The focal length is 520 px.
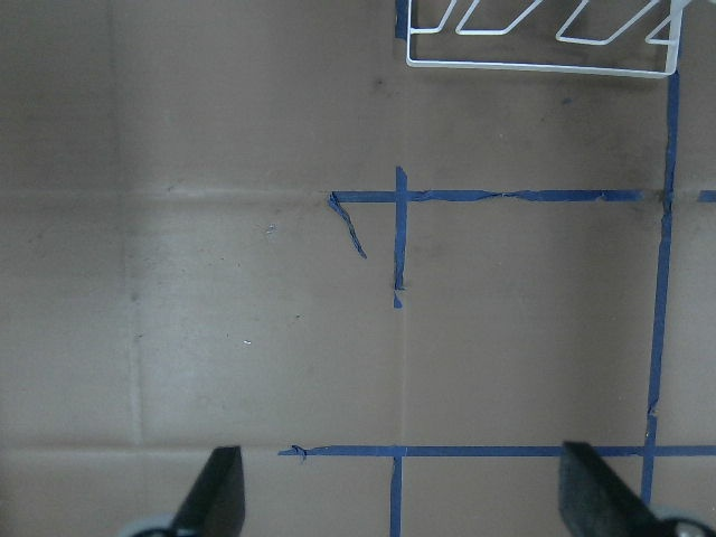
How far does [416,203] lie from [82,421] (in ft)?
1.240

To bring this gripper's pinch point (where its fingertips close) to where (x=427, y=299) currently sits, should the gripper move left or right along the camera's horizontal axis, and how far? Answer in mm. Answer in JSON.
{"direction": "right", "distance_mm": 48}

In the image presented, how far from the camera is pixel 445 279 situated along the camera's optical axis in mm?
473

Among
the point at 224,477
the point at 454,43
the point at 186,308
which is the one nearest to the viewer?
the point at 224,477

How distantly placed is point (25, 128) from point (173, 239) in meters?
0.163

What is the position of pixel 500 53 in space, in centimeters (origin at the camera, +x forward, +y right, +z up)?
(44.8, 11.8, 18.4)

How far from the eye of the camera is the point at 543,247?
1.539ft

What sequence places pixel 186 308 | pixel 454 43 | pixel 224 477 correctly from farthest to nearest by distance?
pixel 186 308, pixel 454 43, pixel 224 477

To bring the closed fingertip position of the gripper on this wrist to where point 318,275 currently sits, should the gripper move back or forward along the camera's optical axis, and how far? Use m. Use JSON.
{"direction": "forward", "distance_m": 0.314}

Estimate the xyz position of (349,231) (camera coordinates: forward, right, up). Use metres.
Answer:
(0.468, -0.013, 0.031)

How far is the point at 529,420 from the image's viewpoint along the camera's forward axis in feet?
1.605

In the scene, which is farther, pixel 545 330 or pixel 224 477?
pixel 545 330

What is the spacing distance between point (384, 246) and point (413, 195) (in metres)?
0.053

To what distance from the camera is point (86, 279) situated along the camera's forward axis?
47.5cm

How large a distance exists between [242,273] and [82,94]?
21.0 cm

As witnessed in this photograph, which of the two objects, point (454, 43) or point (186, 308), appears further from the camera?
point (186, 308)

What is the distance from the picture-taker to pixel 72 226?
46.9 centimetres

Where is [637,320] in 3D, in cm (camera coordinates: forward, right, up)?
(47.7, 25.2, -5.1)

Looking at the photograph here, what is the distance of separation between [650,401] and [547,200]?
0.215 metres

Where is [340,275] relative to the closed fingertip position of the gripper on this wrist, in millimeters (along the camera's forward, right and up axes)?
(314, -32, 50)

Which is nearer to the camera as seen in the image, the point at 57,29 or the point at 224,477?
the point at 224,477

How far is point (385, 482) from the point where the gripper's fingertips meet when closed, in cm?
37.0

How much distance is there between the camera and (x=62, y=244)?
0.471 metres

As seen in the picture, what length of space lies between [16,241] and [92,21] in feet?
0.682

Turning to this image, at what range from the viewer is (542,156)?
459 mm

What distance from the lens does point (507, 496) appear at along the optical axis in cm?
49.9

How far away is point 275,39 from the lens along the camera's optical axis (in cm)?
44.8
